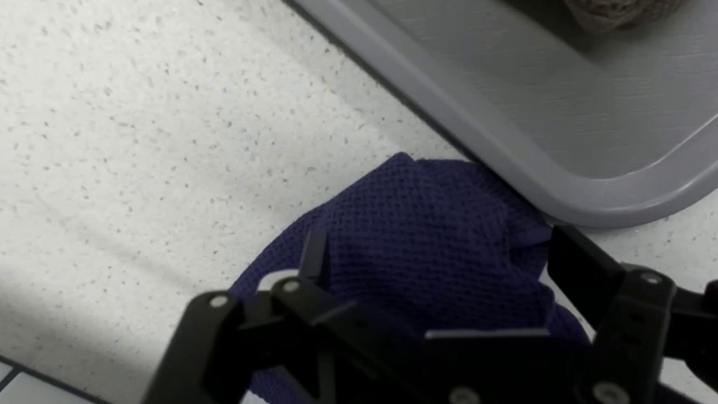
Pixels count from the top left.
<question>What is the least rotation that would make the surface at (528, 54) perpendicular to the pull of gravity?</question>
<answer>~0 degrees.</answer>
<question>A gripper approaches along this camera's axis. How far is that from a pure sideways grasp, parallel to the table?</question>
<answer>~63 degrees.</answer>
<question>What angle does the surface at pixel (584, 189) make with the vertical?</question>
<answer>~34 degrees.</answer>
